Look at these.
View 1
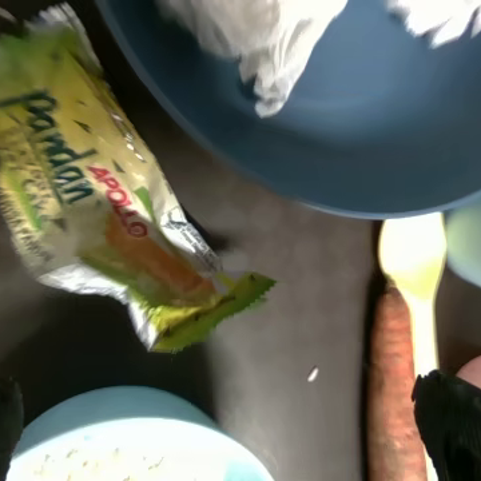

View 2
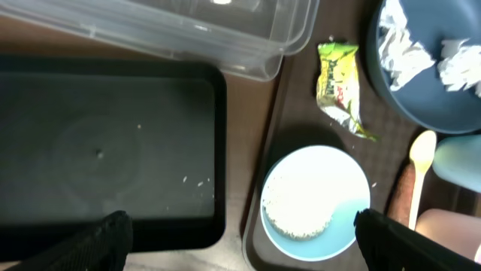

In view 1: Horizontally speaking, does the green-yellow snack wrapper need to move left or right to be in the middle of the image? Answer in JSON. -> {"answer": "right"}
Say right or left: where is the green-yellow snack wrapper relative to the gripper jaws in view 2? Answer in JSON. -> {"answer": "right"}
